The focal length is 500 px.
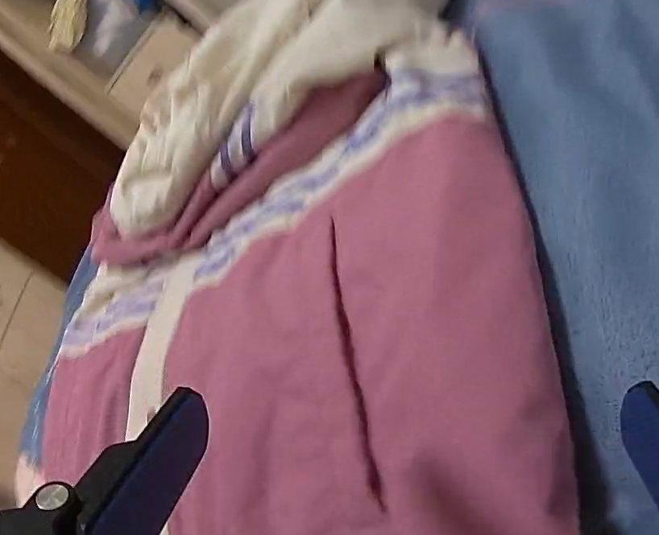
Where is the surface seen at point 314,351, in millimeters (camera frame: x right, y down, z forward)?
(-6, 33, 192)

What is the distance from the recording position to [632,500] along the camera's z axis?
0.337 feet

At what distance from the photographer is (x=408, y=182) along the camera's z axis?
19.1 cm

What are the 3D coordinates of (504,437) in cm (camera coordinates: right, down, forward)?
(4.6, 4.7, 12.3)

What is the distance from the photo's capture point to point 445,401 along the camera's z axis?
0.455ft

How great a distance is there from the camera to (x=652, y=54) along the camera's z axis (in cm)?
14.0

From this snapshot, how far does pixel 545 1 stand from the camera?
23.6 cm

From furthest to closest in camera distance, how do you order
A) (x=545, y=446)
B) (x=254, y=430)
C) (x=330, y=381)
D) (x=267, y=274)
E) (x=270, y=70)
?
(x=270, y=70), (x=267, y=274), (x=254, y=430), (x=330, y=381), (x=545, y=446)

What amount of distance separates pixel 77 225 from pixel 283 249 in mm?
2323

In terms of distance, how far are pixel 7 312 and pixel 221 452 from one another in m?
1.82

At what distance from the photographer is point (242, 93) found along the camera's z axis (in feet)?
1.07

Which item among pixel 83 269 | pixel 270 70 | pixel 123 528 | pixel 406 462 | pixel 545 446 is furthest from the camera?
pixel 83 269

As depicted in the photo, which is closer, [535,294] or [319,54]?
[535,294]

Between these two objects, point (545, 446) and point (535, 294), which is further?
point (535, 294)

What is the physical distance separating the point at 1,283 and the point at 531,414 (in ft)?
6.56

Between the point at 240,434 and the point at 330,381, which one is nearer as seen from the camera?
the point at 330,381

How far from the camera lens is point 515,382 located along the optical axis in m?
0.13

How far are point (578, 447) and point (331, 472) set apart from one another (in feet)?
0.28

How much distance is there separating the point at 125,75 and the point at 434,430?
1.71m

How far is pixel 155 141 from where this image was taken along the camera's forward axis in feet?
1.40

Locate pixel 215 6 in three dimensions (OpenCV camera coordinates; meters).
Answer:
(-0.343, -0.709, 1.219)

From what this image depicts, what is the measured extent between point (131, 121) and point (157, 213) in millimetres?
1471

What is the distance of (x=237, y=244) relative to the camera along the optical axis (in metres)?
0.31
